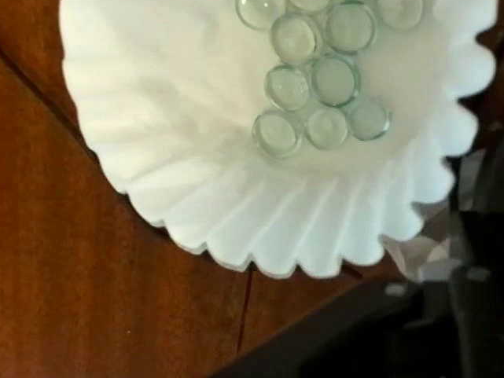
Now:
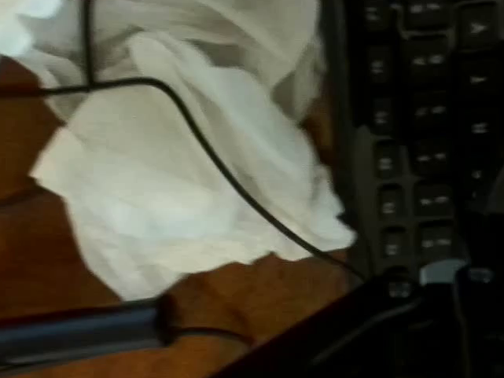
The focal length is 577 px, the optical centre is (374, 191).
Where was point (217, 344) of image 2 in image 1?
out of view
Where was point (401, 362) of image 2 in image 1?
on the gripper
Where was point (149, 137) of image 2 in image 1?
out of view
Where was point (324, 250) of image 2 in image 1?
out of view
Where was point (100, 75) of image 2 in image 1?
hidden
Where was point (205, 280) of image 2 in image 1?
out of view
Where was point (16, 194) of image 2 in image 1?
hidden
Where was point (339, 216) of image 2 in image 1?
out of view
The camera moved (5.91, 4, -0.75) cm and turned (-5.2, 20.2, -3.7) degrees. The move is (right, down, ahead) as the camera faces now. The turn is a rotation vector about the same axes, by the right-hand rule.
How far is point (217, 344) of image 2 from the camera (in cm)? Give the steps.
In image 1: out of view, so can't triangulate
Estimated depth ≈ 28.9 cm
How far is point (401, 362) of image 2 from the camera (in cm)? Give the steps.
In image 1: it moves with the camera, so can't triangulate
Estimated depth ≈ 12.2 cm
